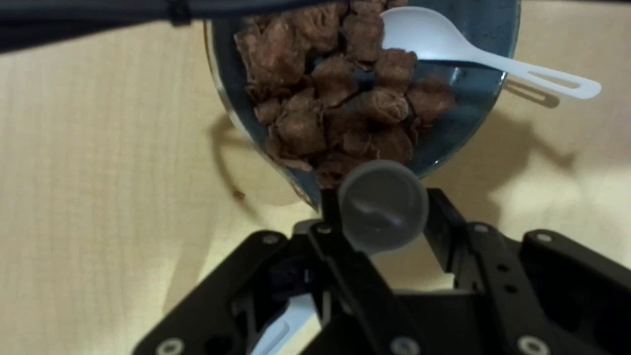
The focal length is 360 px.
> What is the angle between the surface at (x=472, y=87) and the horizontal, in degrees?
57 degrees
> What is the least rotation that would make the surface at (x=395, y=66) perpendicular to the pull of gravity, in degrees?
2 degrees
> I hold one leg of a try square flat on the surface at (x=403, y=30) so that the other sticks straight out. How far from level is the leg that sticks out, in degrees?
65 degrees
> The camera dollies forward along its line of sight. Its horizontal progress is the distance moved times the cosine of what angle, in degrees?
64 degrees
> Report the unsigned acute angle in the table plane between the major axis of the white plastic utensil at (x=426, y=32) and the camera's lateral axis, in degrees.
14 degrees
